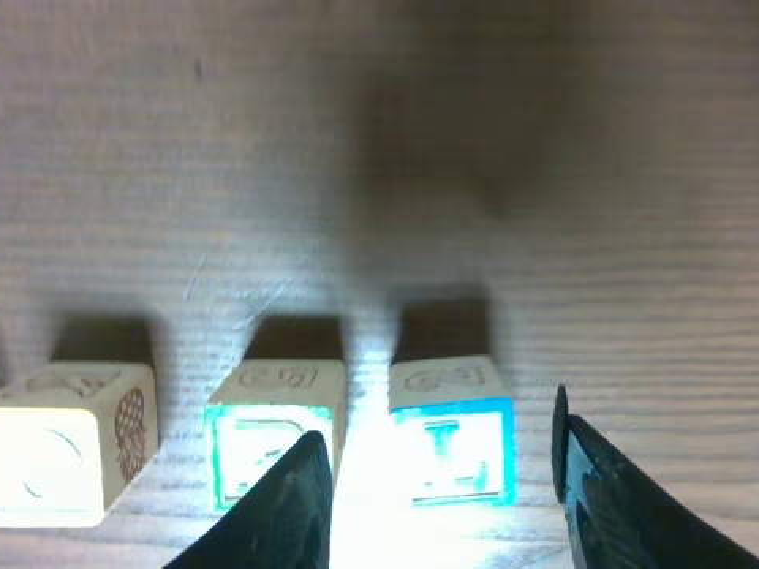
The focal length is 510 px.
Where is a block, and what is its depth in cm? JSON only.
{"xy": [60, 432], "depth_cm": 11.7}
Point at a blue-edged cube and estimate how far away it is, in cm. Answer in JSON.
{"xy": [279, 400], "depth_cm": 12.3}
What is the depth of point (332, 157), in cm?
13.8
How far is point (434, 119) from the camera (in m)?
0.138
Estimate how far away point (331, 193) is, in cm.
14.0
